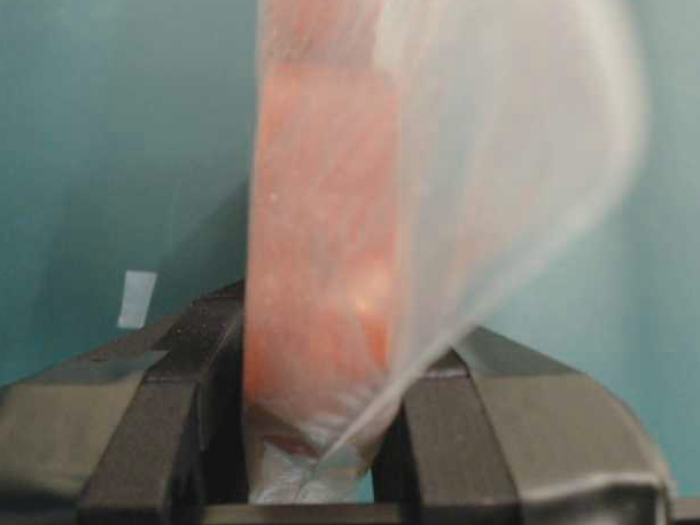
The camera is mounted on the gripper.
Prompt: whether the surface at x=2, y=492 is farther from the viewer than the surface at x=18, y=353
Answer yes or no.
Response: no

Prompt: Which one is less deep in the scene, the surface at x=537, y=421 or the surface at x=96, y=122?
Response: surface at x=537, y=421

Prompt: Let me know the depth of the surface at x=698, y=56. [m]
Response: 0.243

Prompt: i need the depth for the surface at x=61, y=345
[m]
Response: 0.176

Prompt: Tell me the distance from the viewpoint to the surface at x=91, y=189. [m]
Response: 0.195

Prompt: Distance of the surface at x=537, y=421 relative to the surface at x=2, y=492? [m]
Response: 0.055

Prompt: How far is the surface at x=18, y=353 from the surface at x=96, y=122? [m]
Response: 0.067

